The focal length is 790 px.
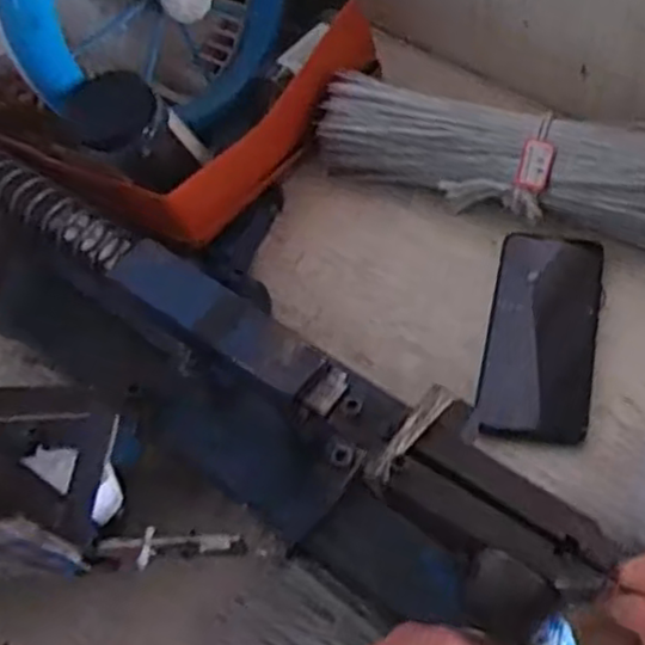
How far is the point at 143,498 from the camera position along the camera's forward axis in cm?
48.6

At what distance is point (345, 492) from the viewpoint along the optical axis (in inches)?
19.07

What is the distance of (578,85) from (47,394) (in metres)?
0.445

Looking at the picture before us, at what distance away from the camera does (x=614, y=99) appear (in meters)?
0.599

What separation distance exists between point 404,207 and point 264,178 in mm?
113

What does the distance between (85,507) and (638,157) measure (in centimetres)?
40.2

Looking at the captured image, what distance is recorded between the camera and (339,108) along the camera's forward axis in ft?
2.070

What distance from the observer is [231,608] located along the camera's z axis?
48.5 centimetres

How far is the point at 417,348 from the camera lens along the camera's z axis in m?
0.564

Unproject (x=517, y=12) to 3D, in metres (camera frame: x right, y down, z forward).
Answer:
(0.156, -0.251, 0.605)

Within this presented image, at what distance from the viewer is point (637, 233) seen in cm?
54.1

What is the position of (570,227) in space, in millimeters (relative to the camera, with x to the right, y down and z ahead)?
(186, -72, 568)

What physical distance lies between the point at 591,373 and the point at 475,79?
315mm

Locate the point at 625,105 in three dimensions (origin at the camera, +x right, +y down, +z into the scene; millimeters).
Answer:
(244, -177, 597)

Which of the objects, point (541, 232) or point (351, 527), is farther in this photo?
point (541, 232)

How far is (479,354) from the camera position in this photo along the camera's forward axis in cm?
54.8

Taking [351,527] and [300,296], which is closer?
[351,527]

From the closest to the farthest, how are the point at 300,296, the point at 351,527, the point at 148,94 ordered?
the point at 351,527 < the point at 148,94 < the point at 300,296

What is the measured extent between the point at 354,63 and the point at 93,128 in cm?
22.6

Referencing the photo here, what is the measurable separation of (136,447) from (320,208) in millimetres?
234

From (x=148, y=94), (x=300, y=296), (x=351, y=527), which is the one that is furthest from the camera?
(x=300, y=296)

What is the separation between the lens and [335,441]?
19.33 inches
